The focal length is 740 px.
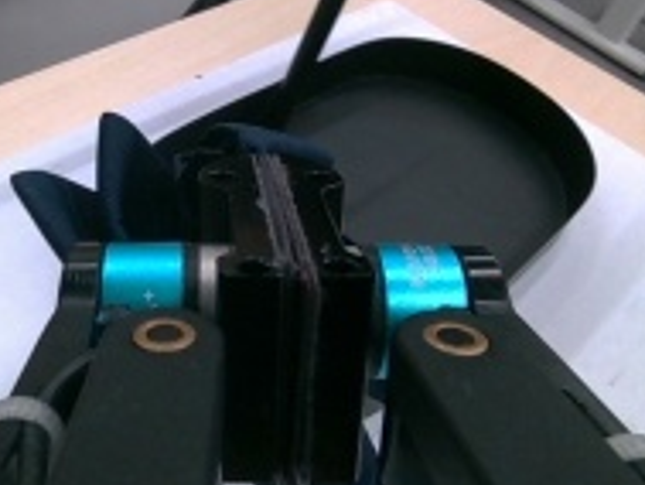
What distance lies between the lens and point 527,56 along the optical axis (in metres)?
0.591

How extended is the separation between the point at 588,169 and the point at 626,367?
0.361ft

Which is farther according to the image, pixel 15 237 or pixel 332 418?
pixel 15 237

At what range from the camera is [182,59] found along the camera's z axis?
0.466m

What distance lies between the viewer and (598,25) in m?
2.018

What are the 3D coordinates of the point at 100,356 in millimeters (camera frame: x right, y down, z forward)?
(-21, 11, 67)

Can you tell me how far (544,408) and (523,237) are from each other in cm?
36.1

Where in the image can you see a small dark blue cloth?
[127, 175]

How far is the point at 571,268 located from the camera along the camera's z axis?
16.28 inches

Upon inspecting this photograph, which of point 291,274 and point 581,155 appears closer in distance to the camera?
point 291,274

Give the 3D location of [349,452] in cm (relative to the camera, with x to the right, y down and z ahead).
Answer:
(0.3, 2.4, 8.9)

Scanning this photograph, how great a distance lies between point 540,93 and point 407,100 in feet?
0.250

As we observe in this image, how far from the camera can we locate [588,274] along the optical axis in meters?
0.413

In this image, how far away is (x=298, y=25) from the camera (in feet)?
1.736

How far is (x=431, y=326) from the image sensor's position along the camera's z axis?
3.06 inches

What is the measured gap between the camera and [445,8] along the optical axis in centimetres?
60.8

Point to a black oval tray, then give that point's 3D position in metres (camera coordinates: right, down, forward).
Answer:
(441, 141), at (0.068, -0.060, 0.455)

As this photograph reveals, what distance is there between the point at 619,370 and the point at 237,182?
31.0cm

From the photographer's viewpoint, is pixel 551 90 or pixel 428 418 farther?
pixel 551 90
